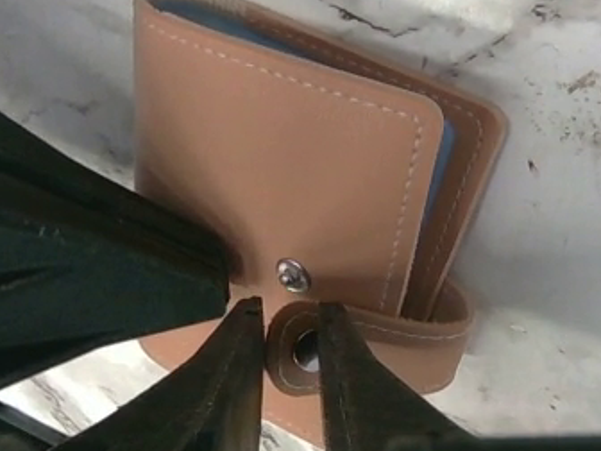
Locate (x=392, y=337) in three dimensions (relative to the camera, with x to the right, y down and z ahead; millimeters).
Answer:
(19, 23, 147)

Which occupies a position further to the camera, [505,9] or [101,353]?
[101,353]

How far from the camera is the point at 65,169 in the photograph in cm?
14.4

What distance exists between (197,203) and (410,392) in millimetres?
78

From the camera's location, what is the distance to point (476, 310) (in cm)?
15.7

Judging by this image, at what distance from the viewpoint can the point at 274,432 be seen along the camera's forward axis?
22.0cm

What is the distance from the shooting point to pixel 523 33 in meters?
0.122

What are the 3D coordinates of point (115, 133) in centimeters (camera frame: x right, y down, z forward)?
(-5.0, -2.5, 19.0)

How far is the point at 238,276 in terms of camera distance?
16.2 cm

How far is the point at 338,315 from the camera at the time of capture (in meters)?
0.130

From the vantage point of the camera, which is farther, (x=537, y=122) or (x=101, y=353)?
(x=101, y=353)

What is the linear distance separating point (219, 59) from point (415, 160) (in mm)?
41

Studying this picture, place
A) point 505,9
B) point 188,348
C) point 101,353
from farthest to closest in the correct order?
point 101,353 > point 188,348 > point 505,9

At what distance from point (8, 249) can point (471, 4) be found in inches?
3.78

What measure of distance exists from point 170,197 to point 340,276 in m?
0.043

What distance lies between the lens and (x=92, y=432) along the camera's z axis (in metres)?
0.082

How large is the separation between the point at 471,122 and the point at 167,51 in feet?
0.196

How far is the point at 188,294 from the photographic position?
0.152m

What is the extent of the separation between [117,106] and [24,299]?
0.208 ft

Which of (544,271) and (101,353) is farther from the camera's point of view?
(101,353)

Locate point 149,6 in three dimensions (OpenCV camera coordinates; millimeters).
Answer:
(-29, -43, 137)

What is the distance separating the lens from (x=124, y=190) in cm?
15.3

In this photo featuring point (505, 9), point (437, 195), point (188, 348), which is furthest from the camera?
point (188, 348)
